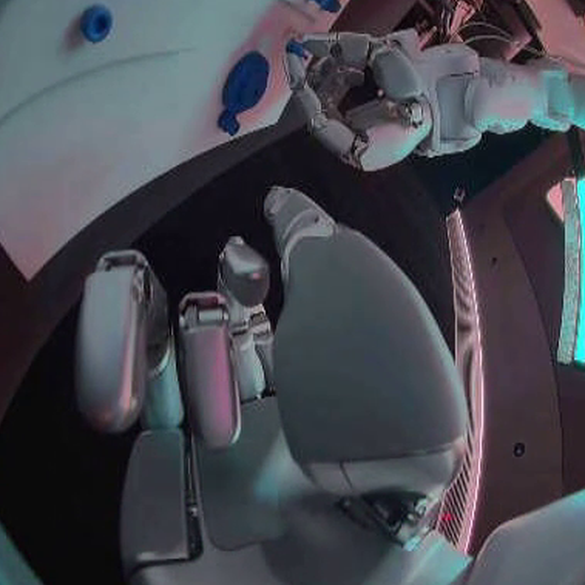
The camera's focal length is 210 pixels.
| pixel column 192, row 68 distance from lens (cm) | 11.5 |
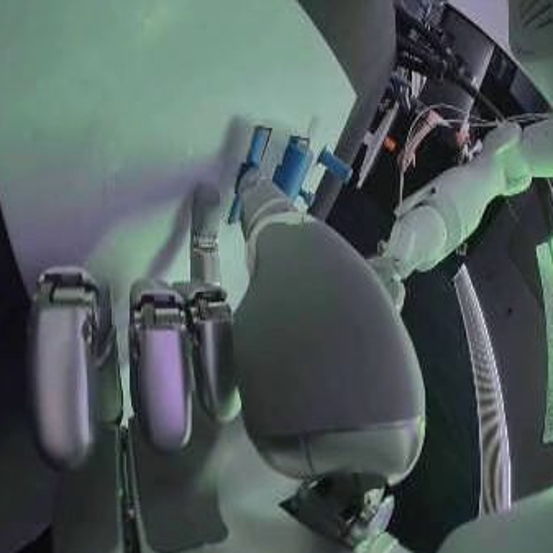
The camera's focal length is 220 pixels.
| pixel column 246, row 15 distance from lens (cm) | 7.6 |
